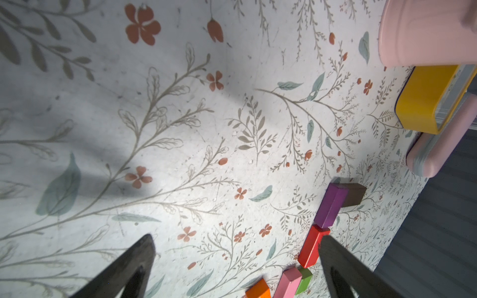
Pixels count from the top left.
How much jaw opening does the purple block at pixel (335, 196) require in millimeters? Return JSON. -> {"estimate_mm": 27}
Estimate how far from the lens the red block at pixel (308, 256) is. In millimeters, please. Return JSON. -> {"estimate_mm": 240}
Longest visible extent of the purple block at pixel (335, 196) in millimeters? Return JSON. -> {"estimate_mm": 59}
